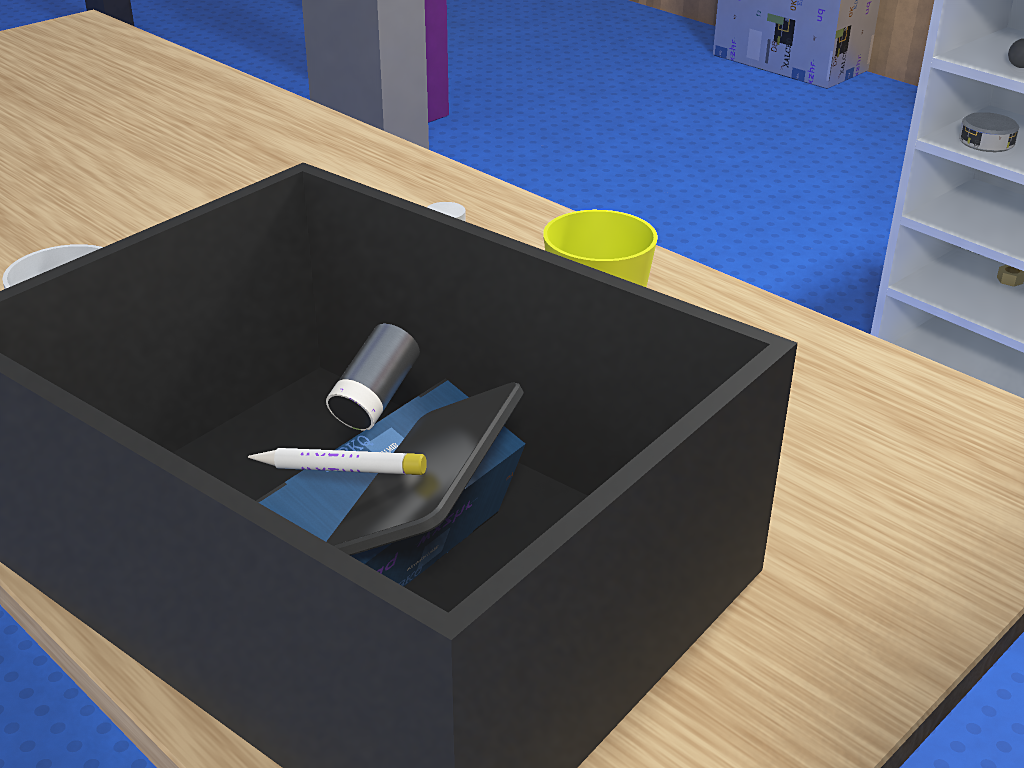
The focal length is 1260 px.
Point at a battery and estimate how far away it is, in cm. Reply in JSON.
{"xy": [373, 377], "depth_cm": 76.1}
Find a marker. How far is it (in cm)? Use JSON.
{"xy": [344, 461], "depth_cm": 68.8}
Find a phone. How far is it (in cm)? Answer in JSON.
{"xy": [444, 476], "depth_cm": 66.4}
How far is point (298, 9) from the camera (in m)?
3.897
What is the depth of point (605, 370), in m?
0.799
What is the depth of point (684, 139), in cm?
304.7
